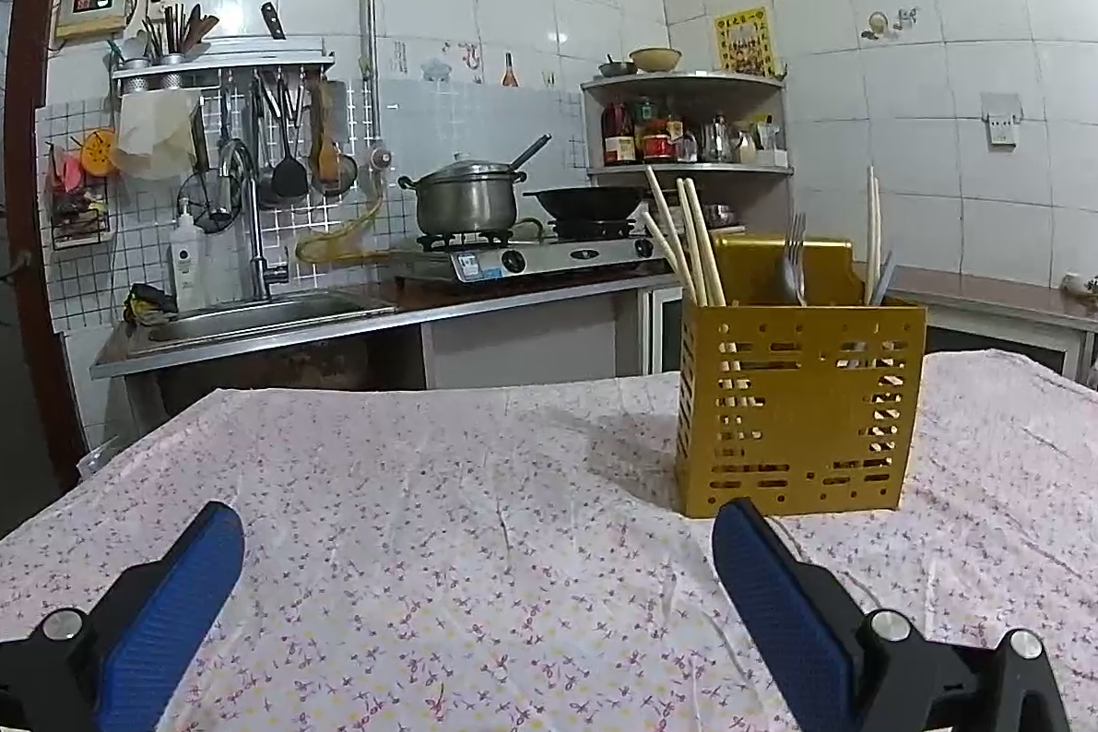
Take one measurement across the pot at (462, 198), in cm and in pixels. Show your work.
Real span ≈ 17.7 cm
Opposite edges: (474, 160), (494, 232)
Span in the image = √((494 - 474)² + (232 - 160)²) = 75 px
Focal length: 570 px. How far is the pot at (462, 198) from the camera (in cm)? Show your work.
Depth = focal length · real span / span in the image = 570 · 17.7 / 75 = 134.5 cm
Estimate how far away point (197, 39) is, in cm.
118.7
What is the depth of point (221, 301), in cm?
137.8
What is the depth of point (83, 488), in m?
0.36
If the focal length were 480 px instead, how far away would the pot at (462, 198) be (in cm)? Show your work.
Depth = focal length · real span / span in the image = 480 · 17.7 / 75 = 113.3 cm
